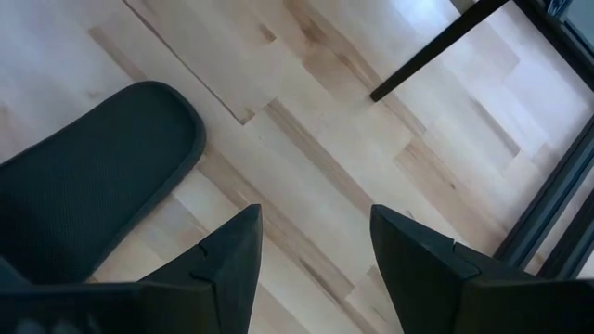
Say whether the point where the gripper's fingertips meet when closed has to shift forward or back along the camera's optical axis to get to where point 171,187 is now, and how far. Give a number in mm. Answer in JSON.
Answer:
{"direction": "forward", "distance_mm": 134}

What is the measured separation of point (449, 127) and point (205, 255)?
1.092 feet

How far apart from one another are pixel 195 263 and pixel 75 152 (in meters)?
0.220

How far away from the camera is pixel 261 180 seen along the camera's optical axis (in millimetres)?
280

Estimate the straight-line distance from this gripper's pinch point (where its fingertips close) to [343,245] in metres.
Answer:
0.191

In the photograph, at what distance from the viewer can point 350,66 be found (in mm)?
315

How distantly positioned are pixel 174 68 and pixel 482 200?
34.5cm

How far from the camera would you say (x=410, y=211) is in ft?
1.013

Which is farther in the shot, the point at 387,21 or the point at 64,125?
the point at 387,21

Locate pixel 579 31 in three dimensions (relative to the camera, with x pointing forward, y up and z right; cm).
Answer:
(36.8, 16.8, 34.8)

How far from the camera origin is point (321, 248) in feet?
0.931

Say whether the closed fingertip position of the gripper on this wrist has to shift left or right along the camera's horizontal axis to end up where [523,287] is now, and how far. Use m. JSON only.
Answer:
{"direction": "right", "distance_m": 0.026}

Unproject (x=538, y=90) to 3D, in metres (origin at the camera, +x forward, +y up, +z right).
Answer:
(0.367, 0.095, 0.298)

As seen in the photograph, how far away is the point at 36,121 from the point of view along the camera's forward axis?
247 mm

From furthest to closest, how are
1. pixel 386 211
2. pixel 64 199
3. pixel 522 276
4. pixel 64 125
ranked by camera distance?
pixel 64 125 > pixel 64 199 > pixel 386 211 > pixel 522 276

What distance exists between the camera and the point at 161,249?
254 mm

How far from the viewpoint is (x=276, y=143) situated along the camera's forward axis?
11.34 inches

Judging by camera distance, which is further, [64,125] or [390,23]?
[390,23]

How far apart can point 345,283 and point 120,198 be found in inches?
8.17

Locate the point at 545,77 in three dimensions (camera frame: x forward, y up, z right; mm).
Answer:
(371, 112, 310)

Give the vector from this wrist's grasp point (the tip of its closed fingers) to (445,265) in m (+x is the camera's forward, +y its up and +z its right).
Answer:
(-0.044, -0.003, 0.022)

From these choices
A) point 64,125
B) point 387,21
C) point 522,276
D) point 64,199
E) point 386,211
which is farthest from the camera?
point 387,21

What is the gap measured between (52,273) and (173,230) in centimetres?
8.4

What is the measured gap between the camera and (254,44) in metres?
0.296

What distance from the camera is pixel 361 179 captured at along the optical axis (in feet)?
0.990

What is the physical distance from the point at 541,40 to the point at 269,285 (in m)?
0.441
